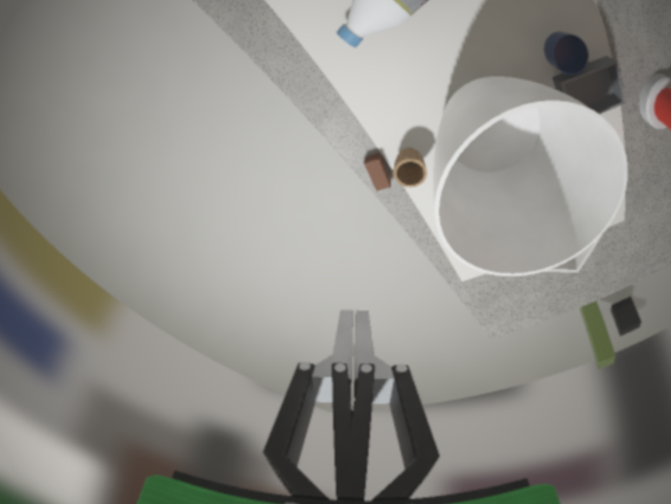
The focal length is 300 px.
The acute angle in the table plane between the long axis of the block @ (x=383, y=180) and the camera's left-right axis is 64°.
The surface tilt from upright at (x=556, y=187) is 10°.
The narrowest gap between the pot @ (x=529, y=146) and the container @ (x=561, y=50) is 4.3 cm.
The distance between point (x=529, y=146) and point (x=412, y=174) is 18.3 cm.
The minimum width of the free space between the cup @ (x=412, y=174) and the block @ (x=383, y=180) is 1.8 cm.
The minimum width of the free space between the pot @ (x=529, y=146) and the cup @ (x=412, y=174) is 2.1 cm.
